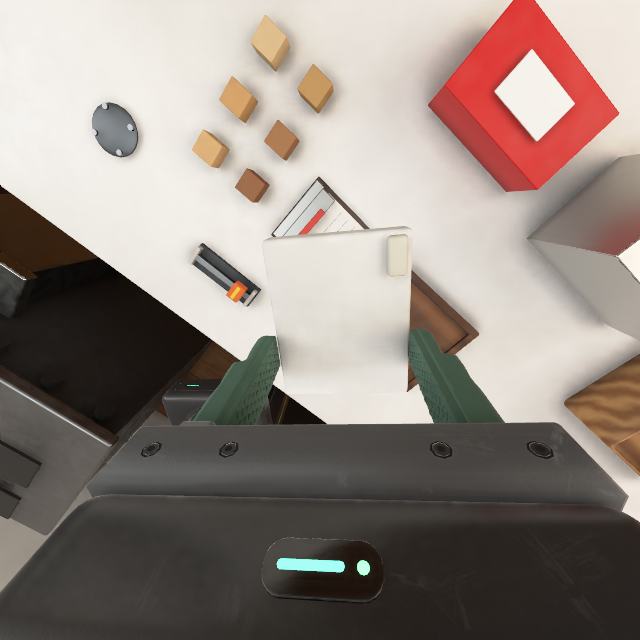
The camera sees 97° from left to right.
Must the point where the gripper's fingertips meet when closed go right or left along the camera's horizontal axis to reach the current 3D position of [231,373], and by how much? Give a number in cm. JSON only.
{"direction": "left", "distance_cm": 5.2}

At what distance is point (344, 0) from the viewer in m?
0.419

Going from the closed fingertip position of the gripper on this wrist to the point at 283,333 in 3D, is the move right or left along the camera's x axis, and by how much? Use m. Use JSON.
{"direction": "left", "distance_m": 0.034}

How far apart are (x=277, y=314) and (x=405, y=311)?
6.9cm

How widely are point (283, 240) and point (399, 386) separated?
10.6cm

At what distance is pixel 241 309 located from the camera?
62.7cm

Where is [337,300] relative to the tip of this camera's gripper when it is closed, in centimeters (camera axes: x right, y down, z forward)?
(-0.3, -2.6, -1.2)

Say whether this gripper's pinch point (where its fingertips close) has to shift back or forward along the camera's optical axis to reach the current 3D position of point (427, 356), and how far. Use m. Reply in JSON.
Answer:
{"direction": "back", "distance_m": 0.036}

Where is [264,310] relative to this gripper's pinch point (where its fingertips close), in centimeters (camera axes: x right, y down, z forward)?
(-13.5, -3.7, 46.0)

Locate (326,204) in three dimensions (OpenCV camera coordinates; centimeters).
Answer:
(1.2, -21.2, 51.8)

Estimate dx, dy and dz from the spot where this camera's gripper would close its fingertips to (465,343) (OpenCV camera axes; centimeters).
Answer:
(28.7, 3.2, 41.9)

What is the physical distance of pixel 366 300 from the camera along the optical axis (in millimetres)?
149

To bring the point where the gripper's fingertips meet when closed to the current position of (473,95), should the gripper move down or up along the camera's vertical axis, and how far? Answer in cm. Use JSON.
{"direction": "up", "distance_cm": 31.6}

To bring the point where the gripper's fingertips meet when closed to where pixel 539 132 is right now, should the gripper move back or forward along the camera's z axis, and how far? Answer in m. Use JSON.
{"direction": "forward", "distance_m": 0.219}

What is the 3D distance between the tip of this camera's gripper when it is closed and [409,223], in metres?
0.443

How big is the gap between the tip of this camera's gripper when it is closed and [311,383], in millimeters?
31

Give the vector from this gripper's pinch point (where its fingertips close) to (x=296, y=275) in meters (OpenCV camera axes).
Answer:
(-0.025, -0.039, -0.015)

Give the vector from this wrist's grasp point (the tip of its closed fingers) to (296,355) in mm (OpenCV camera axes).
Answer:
(-27, 5, 3)

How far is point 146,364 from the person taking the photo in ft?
3.595

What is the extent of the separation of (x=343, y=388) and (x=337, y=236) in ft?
0.293
